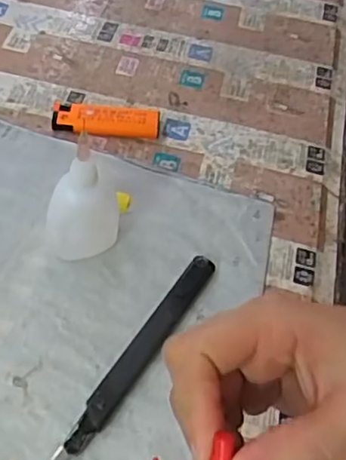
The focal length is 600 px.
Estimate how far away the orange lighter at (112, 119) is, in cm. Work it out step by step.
Endpoints: (51, 116), (160, 125)
Actual size ≈ 8.3 cm
Size in the image = √((160 − 51)² + (125 − 116)²) = 109 px
Distance = focal length × actual size / size in the image = 600 × 8.3 / 109 = 45.7 cm
